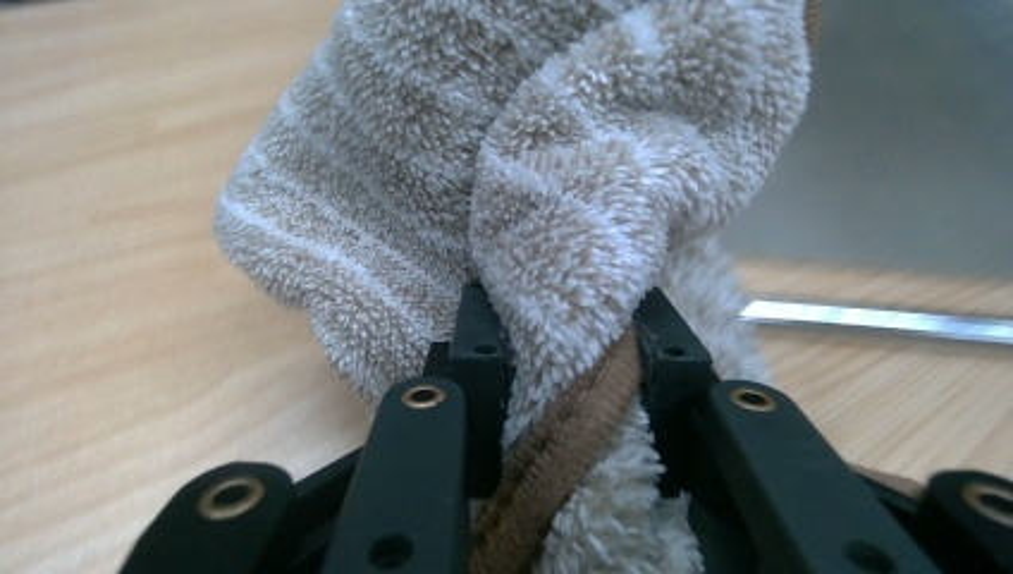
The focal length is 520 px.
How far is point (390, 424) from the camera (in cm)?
6.6
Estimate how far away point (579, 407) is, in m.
0.076
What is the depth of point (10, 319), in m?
0.161
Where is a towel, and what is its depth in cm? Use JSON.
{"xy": [529, 144], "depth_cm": 9.2}
